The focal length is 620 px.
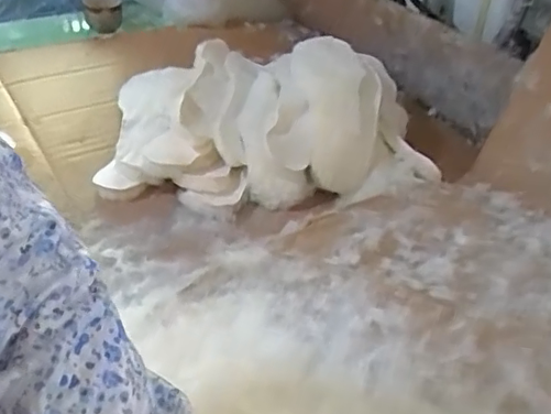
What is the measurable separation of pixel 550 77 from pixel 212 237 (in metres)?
0.417

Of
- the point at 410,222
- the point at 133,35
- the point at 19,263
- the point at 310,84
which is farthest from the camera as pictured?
the point at 133,35

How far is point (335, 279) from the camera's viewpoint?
557 mm

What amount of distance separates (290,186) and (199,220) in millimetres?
115

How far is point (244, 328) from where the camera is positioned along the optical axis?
0.537 metres

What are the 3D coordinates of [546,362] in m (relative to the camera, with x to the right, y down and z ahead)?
(0.221, 0.127, 0.502)

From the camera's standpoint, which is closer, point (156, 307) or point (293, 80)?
point (156, 307)

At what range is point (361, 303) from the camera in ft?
1.768

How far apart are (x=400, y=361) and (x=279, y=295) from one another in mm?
127

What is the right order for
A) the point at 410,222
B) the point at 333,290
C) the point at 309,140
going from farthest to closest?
1. the point at 309,140
2. the point at 410,222
3. the point at 333,290

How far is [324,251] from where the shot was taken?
58.1 centimetres

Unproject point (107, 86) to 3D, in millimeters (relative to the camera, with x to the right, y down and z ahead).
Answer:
(-242, -173, 889)

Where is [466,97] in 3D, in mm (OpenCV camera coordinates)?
(275, -157, 885)

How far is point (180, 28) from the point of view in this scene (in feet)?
3.535

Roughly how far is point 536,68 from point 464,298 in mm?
315

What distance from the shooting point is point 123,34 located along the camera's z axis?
3.444 feet

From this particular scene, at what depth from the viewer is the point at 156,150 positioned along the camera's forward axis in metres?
0.697

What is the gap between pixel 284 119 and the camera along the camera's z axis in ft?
2.383

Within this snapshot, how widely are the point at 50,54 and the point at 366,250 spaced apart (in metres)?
0.637

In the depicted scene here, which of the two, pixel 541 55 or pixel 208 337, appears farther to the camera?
pixel 541 55

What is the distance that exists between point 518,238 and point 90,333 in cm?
46.8

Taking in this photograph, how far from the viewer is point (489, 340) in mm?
517
